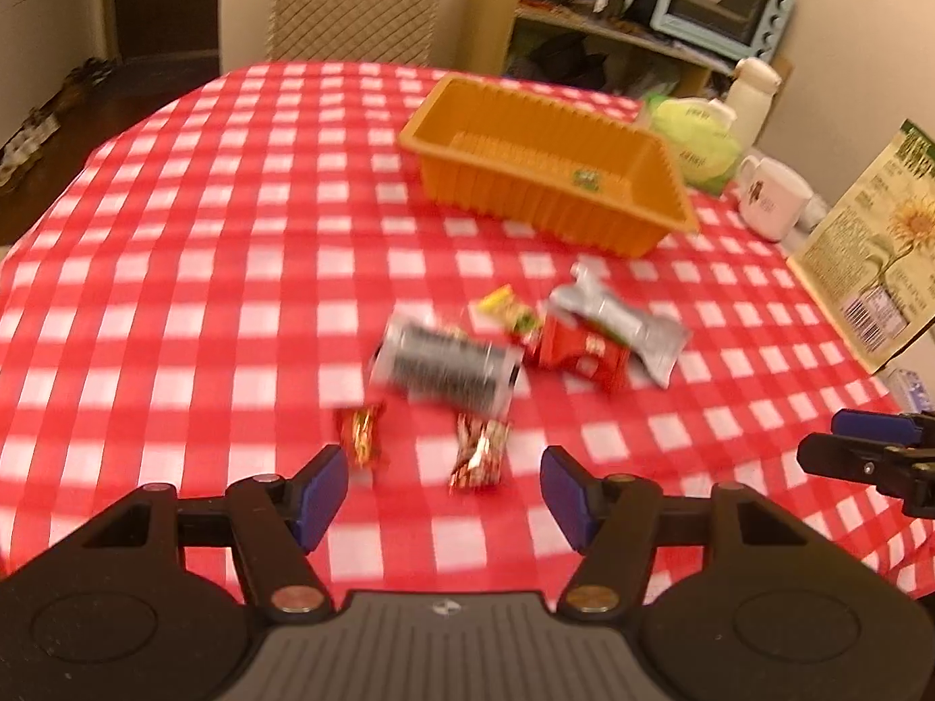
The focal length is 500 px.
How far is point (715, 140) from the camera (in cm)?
54.3
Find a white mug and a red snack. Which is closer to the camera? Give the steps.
White mug: pixel (775, 193), depth ≈ 50.3 cm
Red snack: pixel (580, 351), depth ≈ 32.8 cm
Depths: 32.8 < 50.3
Closer: red snack
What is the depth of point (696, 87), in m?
1.151
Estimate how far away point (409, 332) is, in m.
0.311
